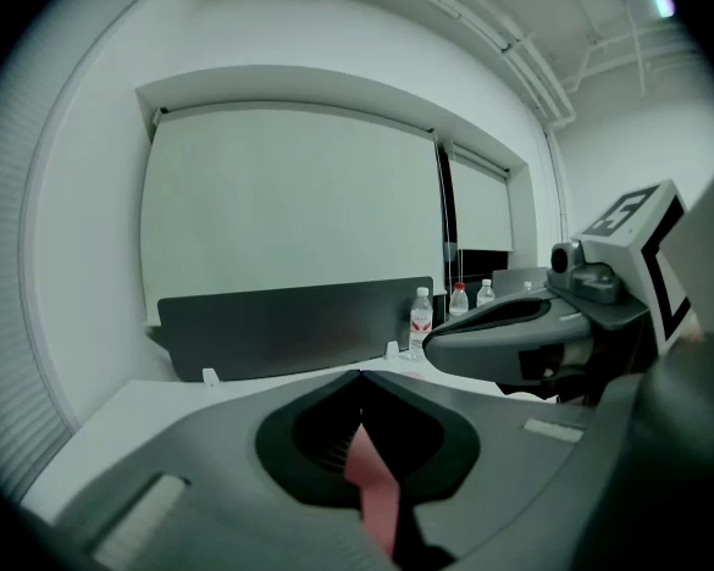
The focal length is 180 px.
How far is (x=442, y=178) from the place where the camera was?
81.7 cm

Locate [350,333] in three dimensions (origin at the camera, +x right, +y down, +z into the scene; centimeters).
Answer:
(-1.7, 13.7, 51.3)

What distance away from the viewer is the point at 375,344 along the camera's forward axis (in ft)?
1.790

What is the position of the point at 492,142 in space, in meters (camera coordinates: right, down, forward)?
(0.808, -0.855, 0.777)

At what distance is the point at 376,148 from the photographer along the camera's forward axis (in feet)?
2.195

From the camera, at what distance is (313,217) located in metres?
0.622

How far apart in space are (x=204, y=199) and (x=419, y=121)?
3.270 ft

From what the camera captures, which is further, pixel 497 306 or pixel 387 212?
pixel 387 212

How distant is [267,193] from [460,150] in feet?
3.622

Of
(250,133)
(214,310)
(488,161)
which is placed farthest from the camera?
(488,161)

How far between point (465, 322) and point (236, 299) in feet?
1.536

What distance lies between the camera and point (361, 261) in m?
0.702

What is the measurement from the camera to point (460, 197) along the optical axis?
921 mm

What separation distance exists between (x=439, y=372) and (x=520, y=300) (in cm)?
45.4

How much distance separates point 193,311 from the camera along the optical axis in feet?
1.215

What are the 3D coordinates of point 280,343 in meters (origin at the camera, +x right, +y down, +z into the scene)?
(-0.201, 0.153, 0.454)

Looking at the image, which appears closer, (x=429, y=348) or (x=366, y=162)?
(x=429, y=348)

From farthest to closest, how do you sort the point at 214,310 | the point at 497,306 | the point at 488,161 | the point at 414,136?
the point at 488,161 → the point at 414,136 → the point at 214,310 → the point at 497,306

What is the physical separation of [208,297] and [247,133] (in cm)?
59.6

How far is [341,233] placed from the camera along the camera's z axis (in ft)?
2.176

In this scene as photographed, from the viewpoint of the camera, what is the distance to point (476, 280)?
40.76 inches

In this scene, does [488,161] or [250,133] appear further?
[488,161]

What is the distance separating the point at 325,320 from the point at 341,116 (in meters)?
0.803
